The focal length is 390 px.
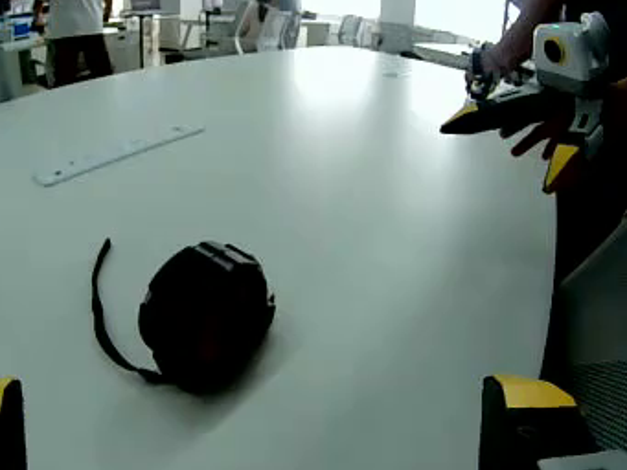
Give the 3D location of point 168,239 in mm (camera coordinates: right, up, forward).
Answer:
(-143, -6, 369)

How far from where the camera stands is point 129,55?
3.564 metres

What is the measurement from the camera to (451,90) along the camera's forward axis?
1168 mm

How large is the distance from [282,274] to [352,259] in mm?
71

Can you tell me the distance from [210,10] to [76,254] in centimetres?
515.2

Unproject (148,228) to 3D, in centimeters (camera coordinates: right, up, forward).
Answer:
(-17.0, 0.4, 37.8)

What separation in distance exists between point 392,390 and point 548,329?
0.566ft

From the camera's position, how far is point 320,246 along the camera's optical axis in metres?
0.388

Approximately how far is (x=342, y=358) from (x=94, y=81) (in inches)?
40.30

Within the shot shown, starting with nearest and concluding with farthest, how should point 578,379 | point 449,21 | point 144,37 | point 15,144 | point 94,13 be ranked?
point 578,379 < point 15,144 < point 94,13 < point 144,37 < point 449,21

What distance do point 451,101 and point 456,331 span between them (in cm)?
88.6

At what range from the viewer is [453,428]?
0.753 feet

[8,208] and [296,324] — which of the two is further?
[8,208]

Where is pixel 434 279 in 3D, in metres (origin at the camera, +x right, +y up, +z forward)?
(0.116, -0.044, 0.360)

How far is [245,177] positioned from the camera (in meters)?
0.497

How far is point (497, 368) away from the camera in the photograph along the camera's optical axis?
0.896ft

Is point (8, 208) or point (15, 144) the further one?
point (15, 144)

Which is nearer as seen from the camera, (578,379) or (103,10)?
(578,379)

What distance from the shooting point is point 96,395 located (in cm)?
21.5

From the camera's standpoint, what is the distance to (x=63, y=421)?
19.2cm

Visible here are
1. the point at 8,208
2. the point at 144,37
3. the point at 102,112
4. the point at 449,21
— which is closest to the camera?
the point at 8,208

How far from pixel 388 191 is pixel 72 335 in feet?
1.308

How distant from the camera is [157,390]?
0.231 meters
